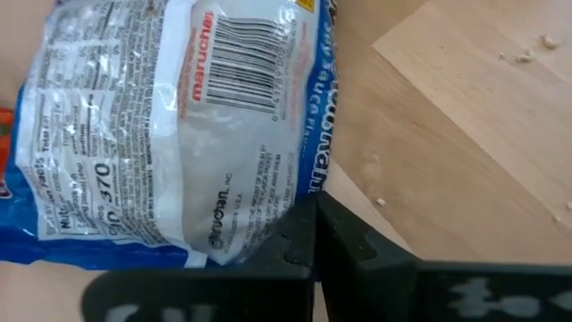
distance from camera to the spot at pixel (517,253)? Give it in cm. approximately 9.5 cm
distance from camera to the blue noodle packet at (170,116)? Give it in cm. approximately 8.5 cm
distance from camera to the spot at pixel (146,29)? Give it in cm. approximately 8.9 cm
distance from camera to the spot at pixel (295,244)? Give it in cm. approximately 6.7 cm
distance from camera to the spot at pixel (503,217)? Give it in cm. approximately 9.6 cm
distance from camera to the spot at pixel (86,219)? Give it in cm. approximately 9.4 cm
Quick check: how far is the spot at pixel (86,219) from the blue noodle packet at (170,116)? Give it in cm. approximately 4.5 cm
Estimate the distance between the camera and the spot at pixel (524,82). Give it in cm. approximately 11.3 cm
